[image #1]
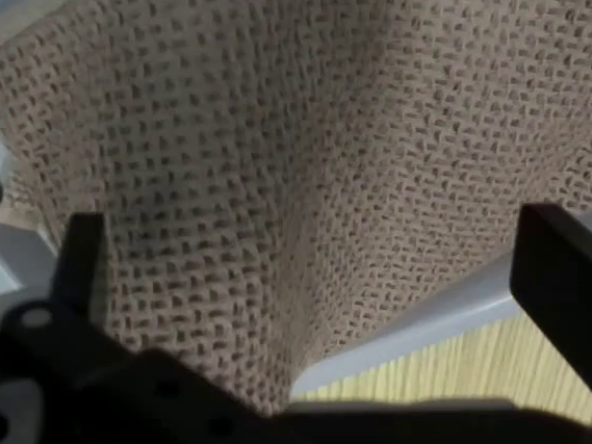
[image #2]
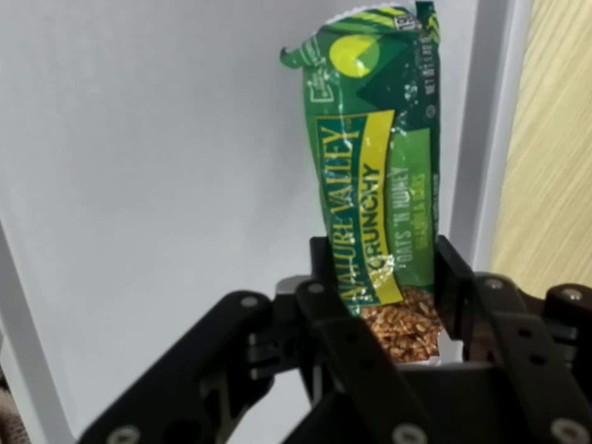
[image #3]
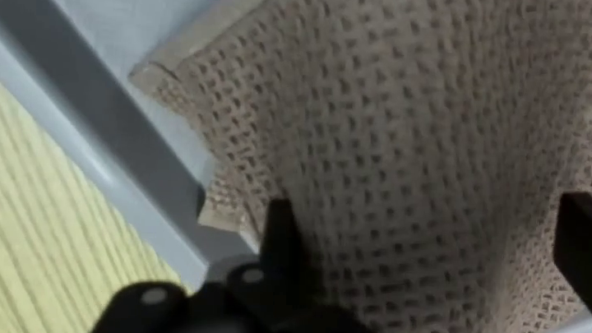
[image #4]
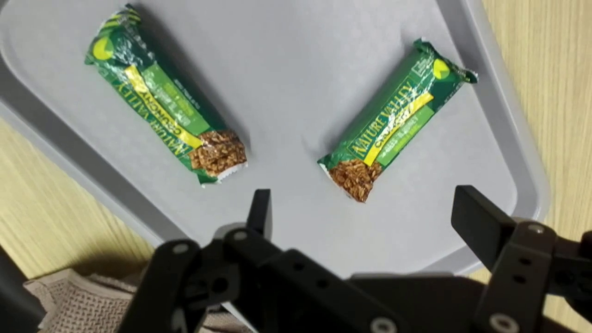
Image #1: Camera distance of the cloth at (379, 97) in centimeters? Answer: Estimated at 20.6cm.
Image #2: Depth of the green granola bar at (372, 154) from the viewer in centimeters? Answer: Around 13.5cm.
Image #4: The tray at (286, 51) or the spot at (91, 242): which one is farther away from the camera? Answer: The spot at (91, 242) is more distant.
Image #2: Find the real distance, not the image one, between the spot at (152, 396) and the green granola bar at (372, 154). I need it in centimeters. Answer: I get 8.8cm.
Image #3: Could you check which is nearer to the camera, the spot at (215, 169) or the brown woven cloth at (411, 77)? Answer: The brown woven cloth at (411, 77) is in front.
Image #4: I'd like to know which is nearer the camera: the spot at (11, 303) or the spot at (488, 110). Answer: That's the spot at (488, 110).
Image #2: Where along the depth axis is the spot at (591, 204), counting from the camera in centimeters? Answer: Somewhere near 26.7cm.
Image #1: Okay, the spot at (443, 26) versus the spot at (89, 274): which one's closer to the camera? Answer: The spot at (89, 274) is closest.
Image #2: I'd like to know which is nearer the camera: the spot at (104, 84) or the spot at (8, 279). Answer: I'd say the spot at (104, 84).
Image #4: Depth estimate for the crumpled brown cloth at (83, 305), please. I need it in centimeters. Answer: Maybe 26.6cm.
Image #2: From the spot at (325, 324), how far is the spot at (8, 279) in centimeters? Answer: 25.4cm or so.
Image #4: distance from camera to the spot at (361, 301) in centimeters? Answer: Maybe 7.6cm.
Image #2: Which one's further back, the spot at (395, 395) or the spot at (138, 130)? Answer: The spot at (138, 130) is the farther one.
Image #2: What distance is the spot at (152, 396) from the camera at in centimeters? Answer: 8.6cm.
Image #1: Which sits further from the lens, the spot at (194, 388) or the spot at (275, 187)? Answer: I'd go with the spot at (275, 187).
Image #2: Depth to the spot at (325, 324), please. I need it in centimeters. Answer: It's roughly 10.2cm from the lens.
